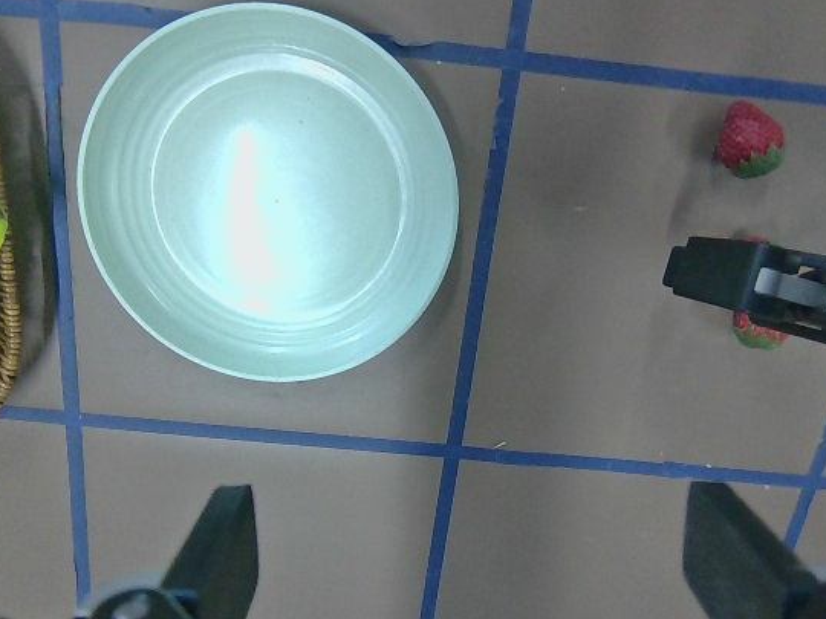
gripper to the strawberry at pixel (753, 139): go left or go right? Right, as far as I can tell.
Along the gripper's pointing direction, how far is the fingertip plane from the strawberry at pixel (753, 139)? Something like 23.1 centimetres.
As viewed from the wrist camera, by how much is the strawberry at pixel (753, 139) above or below the gripper's line? That's 8.8 centimetres up, gripper frame.
